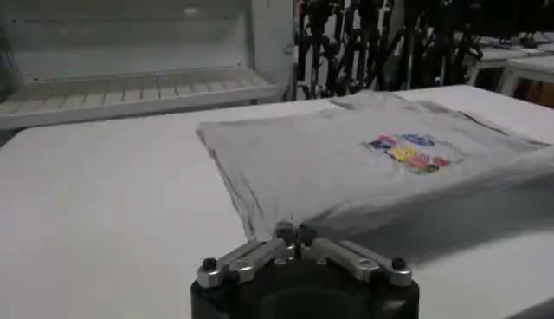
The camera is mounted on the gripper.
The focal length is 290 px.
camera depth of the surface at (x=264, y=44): 53 inches
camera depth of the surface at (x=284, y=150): 20 inches
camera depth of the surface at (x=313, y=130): 23 inches
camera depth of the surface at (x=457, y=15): 57 inches
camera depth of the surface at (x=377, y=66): 60 inches
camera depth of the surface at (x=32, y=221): 14 inches
